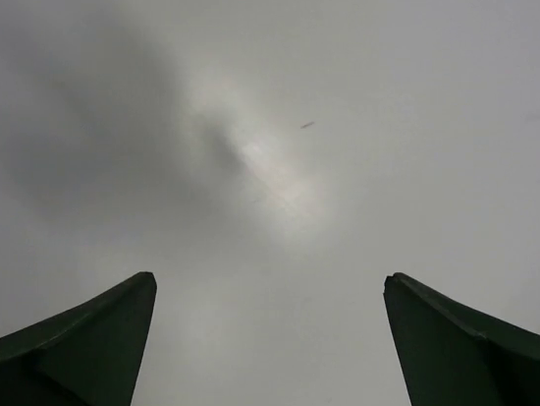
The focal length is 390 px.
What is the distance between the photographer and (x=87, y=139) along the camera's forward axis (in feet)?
0.777

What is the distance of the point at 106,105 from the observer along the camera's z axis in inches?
9.25

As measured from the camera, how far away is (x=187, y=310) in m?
0.283

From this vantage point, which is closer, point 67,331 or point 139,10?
point 67,331

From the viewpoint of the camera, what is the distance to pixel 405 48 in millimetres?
276

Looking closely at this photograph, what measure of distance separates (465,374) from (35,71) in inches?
9.85

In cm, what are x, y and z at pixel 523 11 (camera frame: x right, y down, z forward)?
(19.3, -14.6, 29.5)

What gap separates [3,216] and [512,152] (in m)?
0.382

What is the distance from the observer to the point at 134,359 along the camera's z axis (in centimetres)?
12.2

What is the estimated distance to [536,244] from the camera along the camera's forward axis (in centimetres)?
36.1

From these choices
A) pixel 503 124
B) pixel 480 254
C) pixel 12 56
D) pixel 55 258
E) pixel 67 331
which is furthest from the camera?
pixel 480 254

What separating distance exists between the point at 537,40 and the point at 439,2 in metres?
0.097

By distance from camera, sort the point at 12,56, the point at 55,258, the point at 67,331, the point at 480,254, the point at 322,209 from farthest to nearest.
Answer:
the point at 480,254 > the point at 322,209 > the point at 55,258 > the point at 12,56 > the point at 67,331

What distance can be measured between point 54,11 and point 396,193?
0.254 m

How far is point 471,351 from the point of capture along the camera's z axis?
3.18 inches

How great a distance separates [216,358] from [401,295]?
0.707 ft

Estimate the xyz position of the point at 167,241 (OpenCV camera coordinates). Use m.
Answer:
(-0.071, 0.027, 0.266)

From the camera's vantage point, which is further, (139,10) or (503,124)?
(503,124)

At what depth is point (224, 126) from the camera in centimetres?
25.7

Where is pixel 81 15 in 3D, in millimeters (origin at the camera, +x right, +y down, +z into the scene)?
(-106, -105, 220)

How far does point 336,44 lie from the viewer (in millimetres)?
263

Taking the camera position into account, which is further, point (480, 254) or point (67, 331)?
point (480, 254)

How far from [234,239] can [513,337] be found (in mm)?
215
